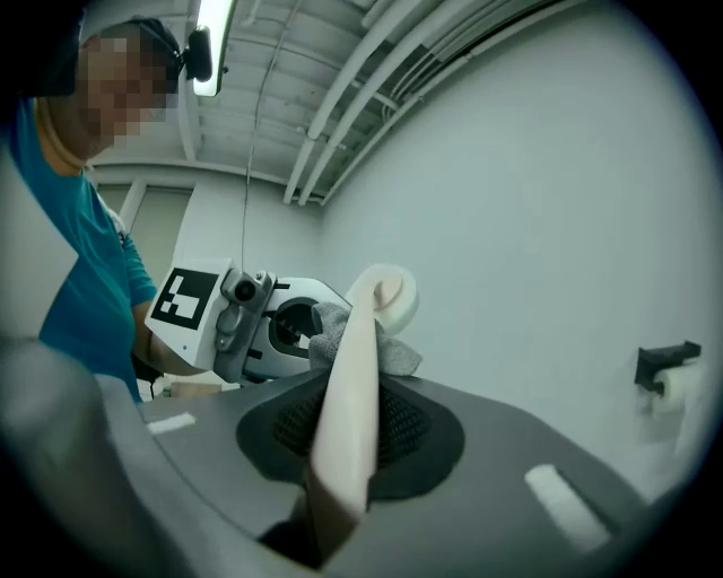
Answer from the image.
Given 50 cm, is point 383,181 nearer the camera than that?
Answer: No.
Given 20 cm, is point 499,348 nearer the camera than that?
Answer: No.
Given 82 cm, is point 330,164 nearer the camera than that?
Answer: No.
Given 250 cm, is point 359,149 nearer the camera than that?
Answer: Yes.
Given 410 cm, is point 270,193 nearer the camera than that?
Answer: Yes.
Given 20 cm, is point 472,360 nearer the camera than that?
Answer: No.
